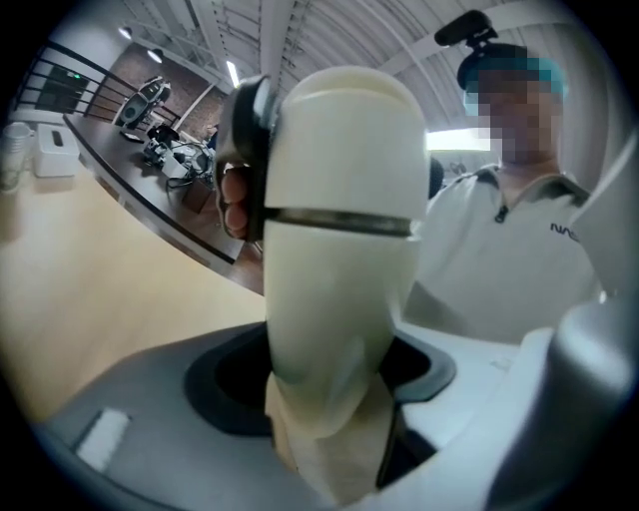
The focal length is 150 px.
> In this picture, how far from the camera is the spot at pixel <206, 313>?
A) 25 cm B) 98 cm C) 39 cm D) 62 cm
A
> Estimate how far from the lens the spot at pixel <211, 166> is.
A) 103 cm B) 36 cm C) 61 cm
C
> From where this photo was taken, how far away is the spot at pixel <200, 231>?
A) 29 cm B) 43 cm
B
> Is the spot at pixel <233, 319> nearer than 50 cm to the camera or not?
A) Yes B) No
A
> Looking at this photo, would you say the spot at pixel <215, 254> is nearer to the camera than the spot at pixel <188, 307>?
A) No B) Yes
A
> Is the camera more than 10 cm away from the spot at pixel <183, 271>?
A) No B) Yes
B
> What is the Euclidean distance between the spot at pixel <215, 254> and the spot at pixel <206, 313>?
A) 25 cm B) 12 cm
A
